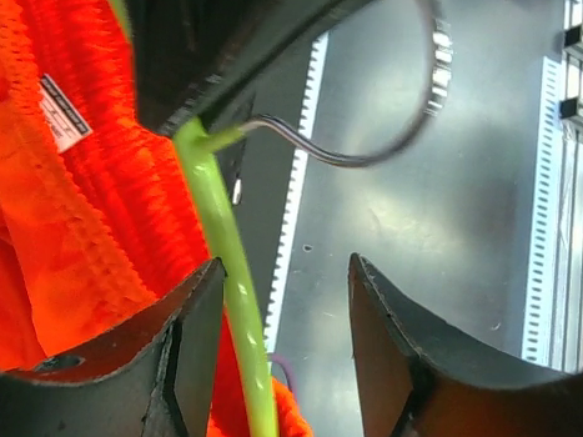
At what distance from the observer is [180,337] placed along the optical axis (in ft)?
0.310

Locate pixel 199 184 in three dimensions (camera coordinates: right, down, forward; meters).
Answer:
(-0.027, -0.010, 0.144)

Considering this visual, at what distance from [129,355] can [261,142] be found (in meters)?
0.402

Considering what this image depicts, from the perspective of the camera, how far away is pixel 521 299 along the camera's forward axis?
2.033ft

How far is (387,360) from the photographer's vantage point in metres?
0.085

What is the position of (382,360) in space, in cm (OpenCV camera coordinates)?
(1.7, 2.6, 9.0)

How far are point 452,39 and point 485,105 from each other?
93mm

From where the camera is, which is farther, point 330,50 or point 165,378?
point 330,50

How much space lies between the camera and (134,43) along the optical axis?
0.420ft

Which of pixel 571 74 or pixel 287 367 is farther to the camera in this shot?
pixel 571 74

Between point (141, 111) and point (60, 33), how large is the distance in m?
0.106

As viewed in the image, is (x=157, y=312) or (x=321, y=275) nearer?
(x=157, y=312)

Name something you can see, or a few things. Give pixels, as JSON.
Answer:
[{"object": "lime-green hanger", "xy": [226, 242]}]

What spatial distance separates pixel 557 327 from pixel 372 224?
0.325m

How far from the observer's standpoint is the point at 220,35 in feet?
0.353

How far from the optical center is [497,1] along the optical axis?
0.645m

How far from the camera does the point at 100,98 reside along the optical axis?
0.707 ft

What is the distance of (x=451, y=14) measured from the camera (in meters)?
0.604
